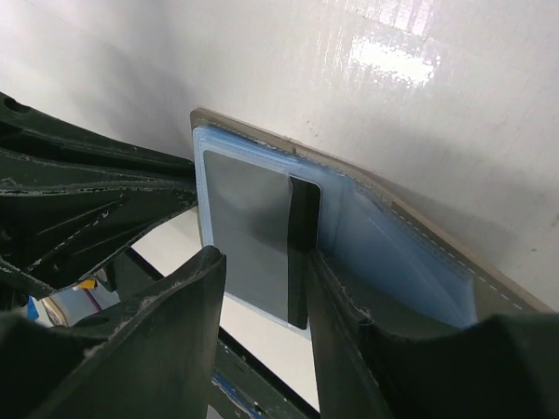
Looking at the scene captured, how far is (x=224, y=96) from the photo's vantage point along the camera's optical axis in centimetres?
14.7

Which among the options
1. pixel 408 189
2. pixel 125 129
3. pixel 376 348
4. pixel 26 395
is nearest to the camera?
pixel 26 395

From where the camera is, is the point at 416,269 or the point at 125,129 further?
the point at 125,129

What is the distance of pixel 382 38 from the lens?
3.91 inches

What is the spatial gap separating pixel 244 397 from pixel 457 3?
299 millimetres

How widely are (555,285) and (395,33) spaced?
82mm

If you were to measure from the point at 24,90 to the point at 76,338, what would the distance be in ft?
1.057

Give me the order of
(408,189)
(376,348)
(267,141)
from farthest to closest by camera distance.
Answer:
(267,141) → (408,189) → (376,348)

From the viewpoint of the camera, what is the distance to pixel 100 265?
16.8cm

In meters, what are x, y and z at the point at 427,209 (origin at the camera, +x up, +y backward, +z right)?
(0.000, -0.115, 0.046)

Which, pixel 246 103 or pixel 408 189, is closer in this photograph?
pixel 408 189

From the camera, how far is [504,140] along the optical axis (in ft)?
0.304

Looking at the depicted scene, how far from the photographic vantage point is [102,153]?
15.5 cm

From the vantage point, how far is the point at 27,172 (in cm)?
12.8

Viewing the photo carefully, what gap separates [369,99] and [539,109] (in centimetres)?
4.3

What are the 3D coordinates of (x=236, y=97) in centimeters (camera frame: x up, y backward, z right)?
(4.4, -14.3, -1.7)

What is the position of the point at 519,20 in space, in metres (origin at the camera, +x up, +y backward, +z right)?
(0.041, -0.080, 0.052)

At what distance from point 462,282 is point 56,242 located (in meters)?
0.158

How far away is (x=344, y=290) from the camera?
9.5 cm

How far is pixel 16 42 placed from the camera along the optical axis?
9.90 inches

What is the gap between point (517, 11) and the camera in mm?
79

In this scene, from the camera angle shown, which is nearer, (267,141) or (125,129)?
(267,141)

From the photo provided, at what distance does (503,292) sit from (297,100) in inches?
3.50
